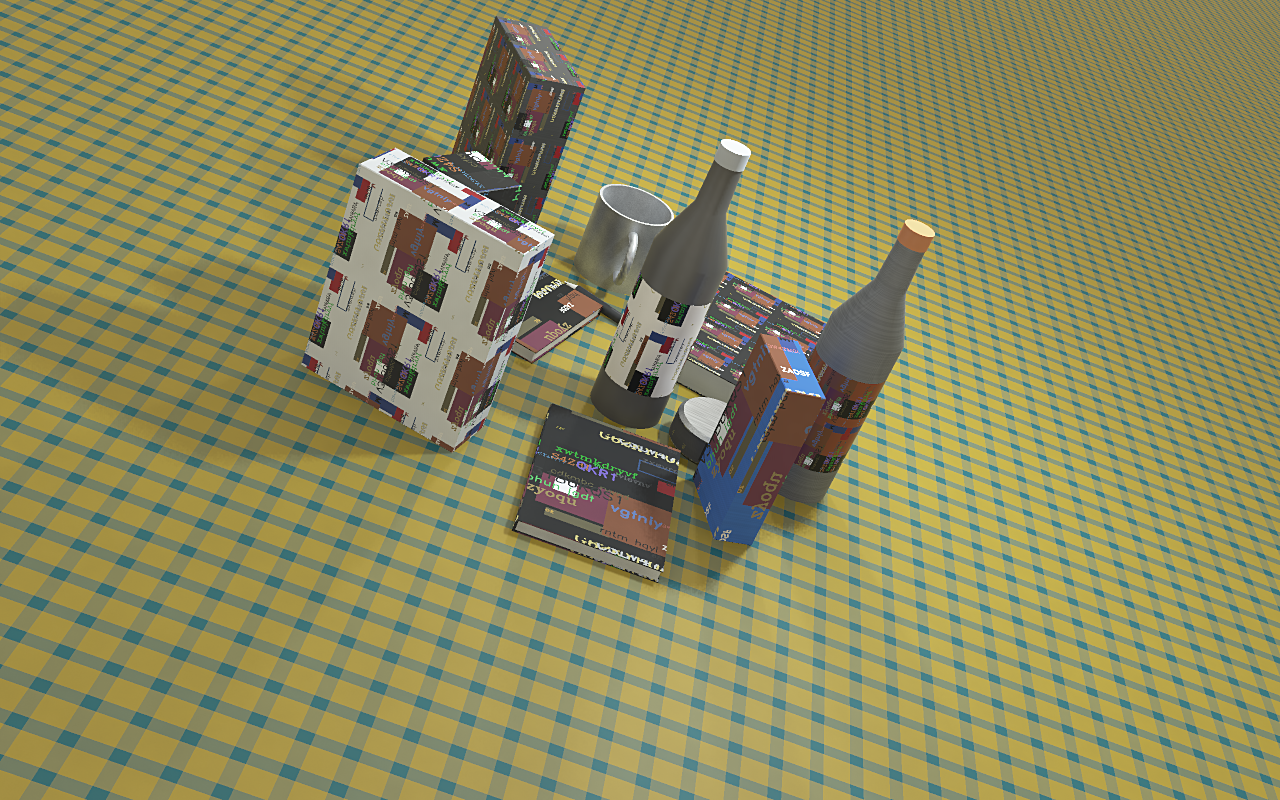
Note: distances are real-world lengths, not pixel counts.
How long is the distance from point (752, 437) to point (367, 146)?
0.708 metres

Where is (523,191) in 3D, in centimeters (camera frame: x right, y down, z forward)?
(-13.1, -23.4, 170.5)

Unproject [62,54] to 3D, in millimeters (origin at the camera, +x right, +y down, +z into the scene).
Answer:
(-661, -396, 1742)

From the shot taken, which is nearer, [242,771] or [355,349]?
[242,771]

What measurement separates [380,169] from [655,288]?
0.291m

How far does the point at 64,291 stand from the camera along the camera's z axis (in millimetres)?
1373

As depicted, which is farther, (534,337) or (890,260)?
(534,337)

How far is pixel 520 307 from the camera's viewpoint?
134.1 centimetres

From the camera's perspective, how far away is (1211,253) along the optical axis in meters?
2.644

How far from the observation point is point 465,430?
138.2 centimetres

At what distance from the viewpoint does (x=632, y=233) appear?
1697 mm

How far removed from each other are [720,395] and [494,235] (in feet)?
1.369

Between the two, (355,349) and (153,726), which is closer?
(153,726)

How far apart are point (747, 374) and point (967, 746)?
383mm

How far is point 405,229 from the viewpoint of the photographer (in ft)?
4.290

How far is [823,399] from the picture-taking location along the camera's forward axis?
1.340m

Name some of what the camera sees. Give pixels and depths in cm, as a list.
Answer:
- bottle [856, 364]: 143.3 cm

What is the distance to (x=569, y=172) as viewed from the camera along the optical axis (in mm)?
1971
